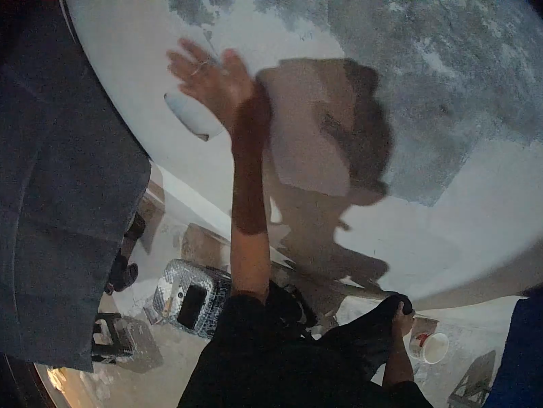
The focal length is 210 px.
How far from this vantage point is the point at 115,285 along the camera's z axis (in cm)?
117.1

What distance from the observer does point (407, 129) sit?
16.3cm

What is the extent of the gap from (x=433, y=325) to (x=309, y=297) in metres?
0.845

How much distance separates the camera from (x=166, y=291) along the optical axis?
0.724m

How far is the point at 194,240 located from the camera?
4.171ft

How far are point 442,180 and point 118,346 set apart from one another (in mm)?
1762

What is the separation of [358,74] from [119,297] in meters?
1.767

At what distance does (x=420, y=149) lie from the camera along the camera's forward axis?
0.568 feet

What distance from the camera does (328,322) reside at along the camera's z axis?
0.960 m

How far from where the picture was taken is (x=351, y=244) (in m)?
0.433

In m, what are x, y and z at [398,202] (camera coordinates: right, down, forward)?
(0.179, -0.004, 0.258)

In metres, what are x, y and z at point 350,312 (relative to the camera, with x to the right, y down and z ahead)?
(0.423, 0.583, 0.962)

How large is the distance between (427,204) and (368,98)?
0.170 metres

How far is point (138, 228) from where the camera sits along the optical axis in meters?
1.351

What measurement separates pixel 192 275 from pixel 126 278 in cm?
93.4

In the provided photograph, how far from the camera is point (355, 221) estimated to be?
0.359 metres

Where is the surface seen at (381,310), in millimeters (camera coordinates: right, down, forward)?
(388, 379, 602)
